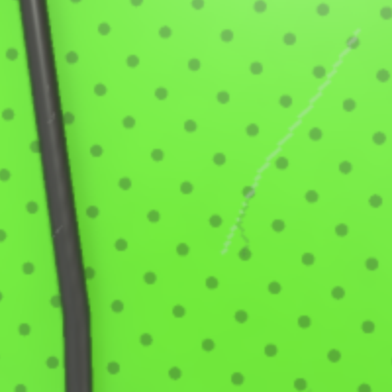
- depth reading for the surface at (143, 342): 6.3 inches
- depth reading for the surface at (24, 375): 6.3 inches
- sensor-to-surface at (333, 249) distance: 6.3 inches
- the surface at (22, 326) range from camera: 6.3 inches
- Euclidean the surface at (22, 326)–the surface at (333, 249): 2.4 inches
